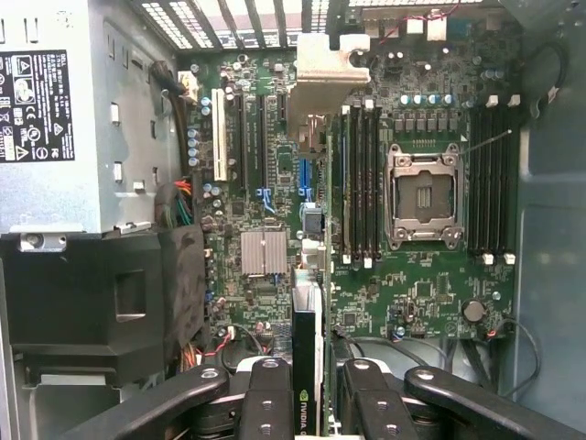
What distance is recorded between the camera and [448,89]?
0.341 metres

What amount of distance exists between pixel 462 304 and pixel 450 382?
295mm

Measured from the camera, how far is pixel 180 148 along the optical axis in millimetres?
351

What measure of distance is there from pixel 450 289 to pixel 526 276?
0.226 ft

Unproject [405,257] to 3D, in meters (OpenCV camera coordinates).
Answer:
(0.112, 0.032, 0.356)

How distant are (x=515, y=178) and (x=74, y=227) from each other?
374 millimetres

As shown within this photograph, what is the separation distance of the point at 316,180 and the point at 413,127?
0.105m

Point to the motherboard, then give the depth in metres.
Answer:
(421, 294), 0.359 metres

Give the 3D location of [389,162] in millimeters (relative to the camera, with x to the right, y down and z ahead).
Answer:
(94, -59, 347)

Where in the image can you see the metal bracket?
[320,78]

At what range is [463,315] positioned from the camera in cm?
35.7

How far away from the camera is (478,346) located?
37.6 cm

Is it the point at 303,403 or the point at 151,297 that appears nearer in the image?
the point at 303,403

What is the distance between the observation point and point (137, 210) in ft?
0.869

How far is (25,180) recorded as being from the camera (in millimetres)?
215

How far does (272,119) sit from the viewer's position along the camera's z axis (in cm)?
35.0

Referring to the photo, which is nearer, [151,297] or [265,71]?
[151,297]

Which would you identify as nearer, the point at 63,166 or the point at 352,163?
the point at 63,166

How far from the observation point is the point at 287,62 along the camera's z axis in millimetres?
345
